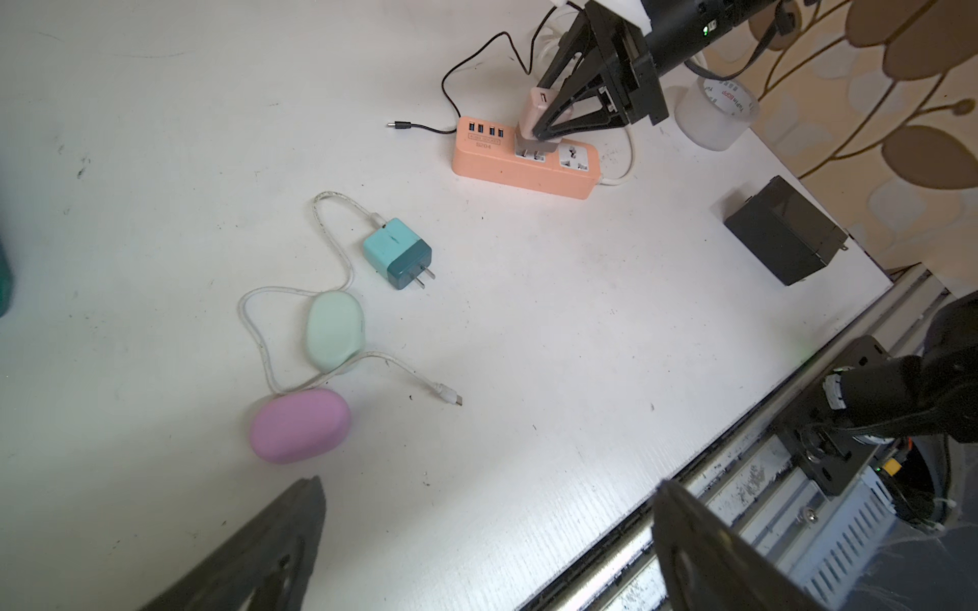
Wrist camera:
**How far left/right must the TCP travel to sit in line with the mint headset case seen at [334, 339], in cm?**
Left: 11.1 cm.

**How far ahead of the fingertips is the mint headset case seen at [334, 339], measured along the gripper's pointing direction, in cm?**
14.9 cm.

